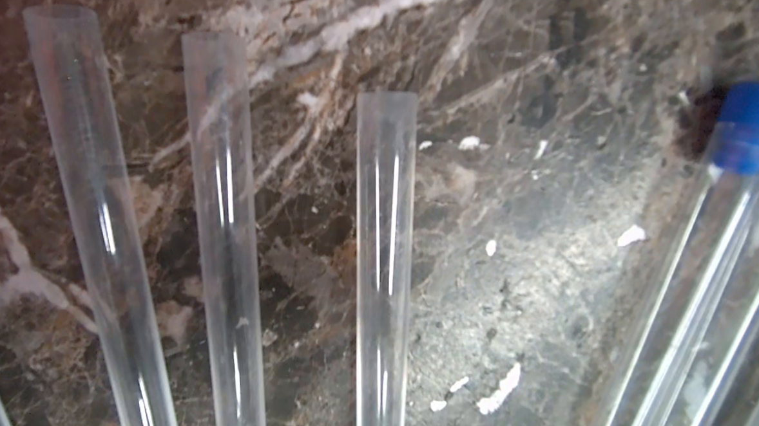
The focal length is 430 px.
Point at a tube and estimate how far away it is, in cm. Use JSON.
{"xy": [64, 30], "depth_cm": 11.2}
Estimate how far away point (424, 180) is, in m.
0.122
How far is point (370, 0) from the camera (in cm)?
11.2
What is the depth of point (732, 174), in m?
0.122
